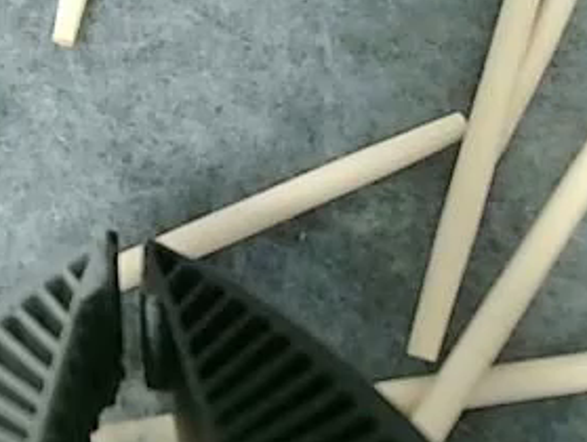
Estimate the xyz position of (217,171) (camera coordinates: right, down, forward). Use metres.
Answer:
(-0.012, -0.008, 0.154)

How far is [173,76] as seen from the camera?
0.512 ft

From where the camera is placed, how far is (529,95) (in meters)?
0.16

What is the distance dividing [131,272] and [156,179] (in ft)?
0.05

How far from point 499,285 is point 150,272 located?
0.193 feet

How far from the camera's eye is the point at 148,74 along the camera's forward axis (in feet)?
0.51

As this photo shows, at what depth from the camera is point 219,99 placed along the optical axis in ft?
0.51

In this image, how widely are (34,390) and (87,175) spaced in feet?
0.19

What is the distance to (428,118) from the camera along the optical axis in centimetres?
15.8

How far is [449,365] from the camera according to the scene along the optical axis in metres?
0.15

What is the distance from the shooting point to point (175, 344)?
110 millimetres

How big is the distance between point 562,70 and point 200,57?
6.0 centimetres

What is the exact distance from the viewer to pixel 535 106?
0.525 feet

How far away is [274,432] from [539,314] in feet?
0.24

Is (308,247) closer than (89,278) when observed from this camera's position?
No

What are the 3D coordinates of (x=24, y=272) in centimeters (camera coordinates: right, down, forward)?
(-4.3, 0.8, 14.9)

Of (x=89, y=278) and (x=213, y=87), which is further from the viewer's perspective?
(x=213, y=87)

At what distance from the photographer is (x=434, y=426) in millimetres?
149

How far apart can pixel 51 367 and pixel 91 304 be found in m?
0.01

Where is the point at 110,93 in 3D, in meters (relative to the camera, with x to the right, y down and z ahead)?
(-0.030, -0.021, 0.155)

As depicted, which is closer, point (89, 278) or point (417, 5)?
point (89, 278)
